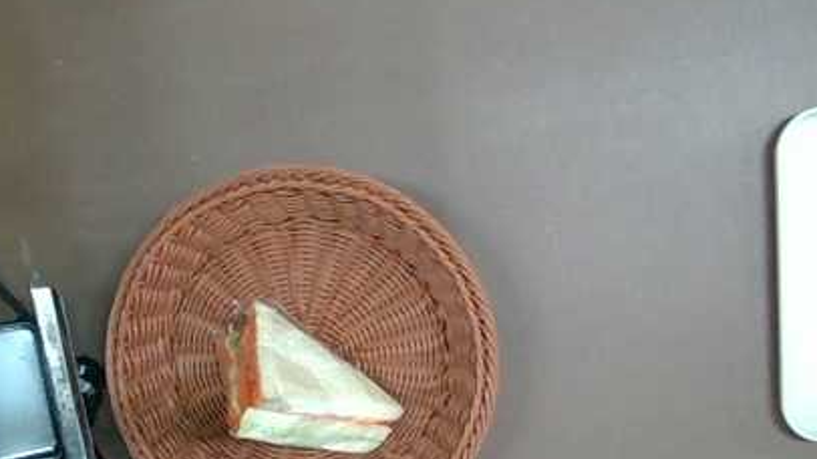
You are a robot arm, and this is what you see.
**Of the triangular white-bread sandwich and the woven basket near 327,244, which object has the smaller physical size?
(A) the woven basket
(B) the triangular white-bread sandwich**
B

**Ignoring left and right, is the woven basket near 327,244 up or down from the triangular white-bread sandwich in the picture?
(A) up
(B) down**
A

